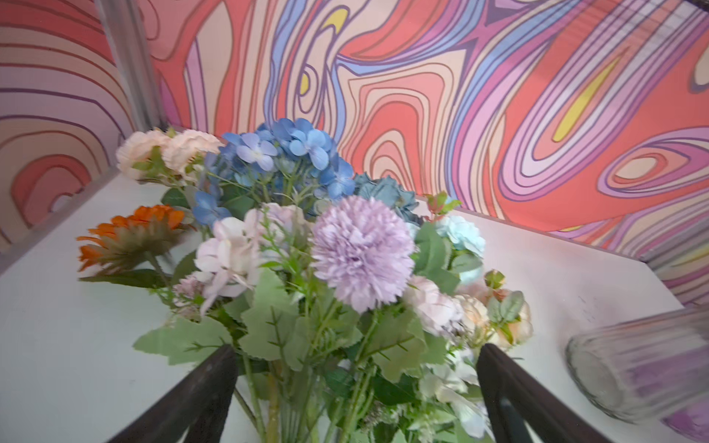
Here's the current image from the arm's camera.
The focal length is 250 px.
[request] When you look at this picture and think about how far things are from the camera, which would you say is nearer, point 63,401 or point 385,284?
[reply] Point 385,284.
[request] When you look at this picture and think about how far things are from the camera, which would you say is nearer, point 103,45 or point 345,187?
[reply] Point 345,187.
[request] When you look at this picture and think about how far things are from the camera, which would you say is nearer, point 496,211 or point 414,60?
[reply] Point 414,60.
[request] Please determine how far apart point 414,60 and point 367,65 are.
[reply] Around 7.7 cm.
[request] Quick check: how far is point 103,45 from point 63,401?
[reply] Around 43.0 cm.
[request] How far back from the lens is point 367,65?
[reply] Around 41.3 cm.
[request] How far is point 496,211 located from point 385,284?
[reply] Around 55.9 cm.
